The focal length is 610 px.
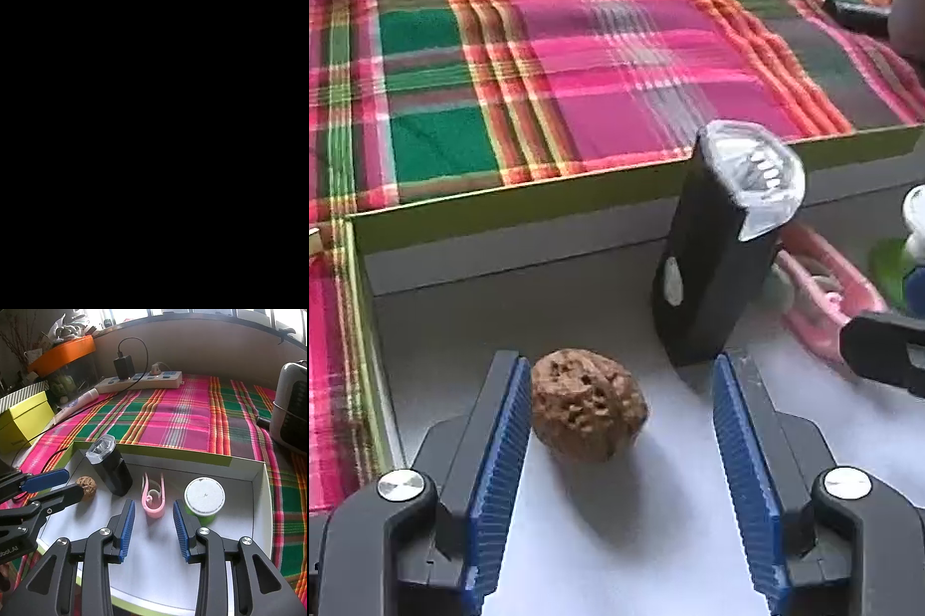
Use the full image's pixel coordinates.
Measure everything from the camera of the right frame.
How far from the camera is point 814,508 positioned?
0.08m

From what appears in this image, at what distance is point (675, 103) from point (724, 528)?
0.17 m

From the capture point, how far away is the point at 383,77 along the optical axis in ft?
0.75

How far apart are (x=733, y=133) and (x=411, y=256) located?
0.09 m

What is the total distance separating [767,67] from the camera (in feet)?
0.90

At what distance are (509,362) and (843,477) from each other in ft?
0.22

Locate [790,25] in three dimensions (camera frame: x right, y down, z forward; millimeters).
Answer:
(97, -153, 302)

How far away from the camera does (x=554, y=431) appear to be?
140mm

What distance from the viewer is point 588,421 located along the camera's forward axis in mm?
139

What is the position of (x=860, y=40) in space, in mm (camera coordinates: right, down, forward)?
(141, -149, 306)

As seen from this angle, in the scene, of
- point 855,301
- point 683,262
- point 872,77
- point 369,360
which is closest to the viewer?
point 369,360

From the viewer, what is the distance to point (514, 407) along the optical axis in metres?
0.11

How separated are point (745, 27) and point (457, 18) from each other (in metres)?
0.15

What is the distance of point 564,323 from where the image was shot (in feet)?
0.58

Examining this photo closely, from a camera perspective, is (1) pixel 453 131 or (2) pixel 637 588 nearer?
(2) pixel 637 588

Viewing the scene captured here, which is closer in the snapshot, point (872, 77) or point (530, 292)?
point (530, 292)

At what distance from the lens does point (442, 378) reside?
16.2cm

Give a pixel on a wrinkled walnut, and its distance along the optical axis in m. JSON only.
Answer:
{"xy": [590, 403], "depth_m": 0.140}
